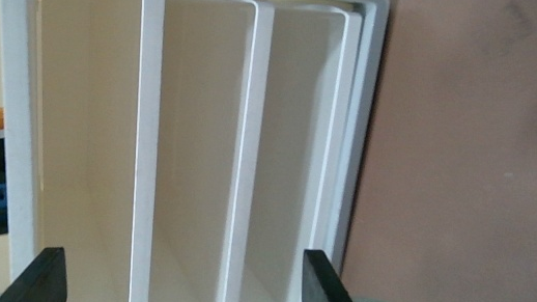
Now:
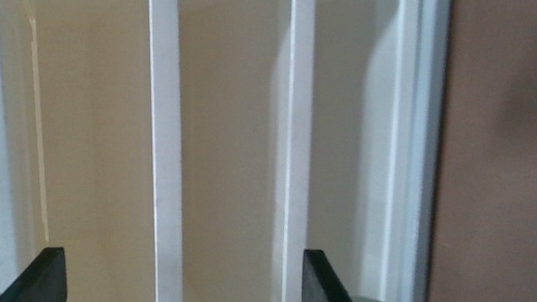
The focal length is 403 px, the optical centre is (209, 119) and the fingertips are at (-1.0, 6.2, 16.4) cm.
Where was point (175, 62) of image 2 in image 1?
[158, 71]
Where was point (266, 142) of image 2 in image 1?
[228, 130]
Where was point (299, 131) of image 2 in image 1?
[251, 125]
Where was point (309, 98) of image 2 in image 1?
[261, 101]
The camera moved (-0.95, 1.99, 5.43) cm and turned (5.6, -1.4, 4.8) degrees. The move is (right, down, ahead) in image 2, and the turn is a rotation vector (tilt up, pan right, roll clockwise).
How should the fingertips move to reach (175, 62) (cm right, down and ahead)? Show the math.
Same point in image 1: (158, 71)
Lens distortion: small
With the camera's turn undone = (158, 71) rotated by (-5.6, 1.4, -4.8) degrees = (166, 115)
Parallax in y = 115 - 62 = 53 px
Pixels from centre = 115 - 119 = -4 px
Depth = (focal length * move down - pixels from centre * move ahead) / parallax = (403 * 1.99 - (-4) * 5.43) / 53 = (801.97 - (-21.72)) / 53 = 823.69 / 53 = 15.5 cm
Right of the camera = (x - centre x) * depth / focal length = (175 - 209) * 15.5 / 403 = -1.3 cm
Down from the camera = (y - centre y) * depth / focal length = (62 - 119) * 15.5 / 403 = -2.2 cm
Offset = (right, down, depth) - fingertips = (-1.3, -2.2, 15.5) - (-1.0, 6.2, 16.4) = (-0.3, -8.4, -0.9) cm
If I closed now, would that point be between the fingertips? no
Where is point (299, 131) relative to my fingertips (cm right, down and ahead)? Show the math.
Same point in image 1: (251, 125)
Lens distortion: small
With the camera's turn undone = (251, 125) rotated by (-5.6, 1.4, -4.8) degrees = (263, 161)
Parallax in x = 263 - 299 = -36 px
Pixels from centre = 263 - 209 = 54 px
Depth = (focal length * move right - pixels from centre * move ahead) / parallax = (403 * (-0.95) - 54 * 5.43) / (-36) = (-382.85 - 293.22) / (-36) = -676.07 / (-36) = 18.8 cm
Right of the camera = (x - centre x) * depth / focal length = (299 - 209) * 18.8 / 403 = 4.2 cm
Down from the camera = (y - centre y) * depth / focal length = (131 - 119) * 18.8 / 403 = 0.6 cm
Offset = (right, down, depth) - fingertips = (4.2, 0.6, 18.8) - (-1.0, 6.2, 16.4) = (5.2, -5.6, 2.4) cm
If I closed now, would that point be between the fingertips? no
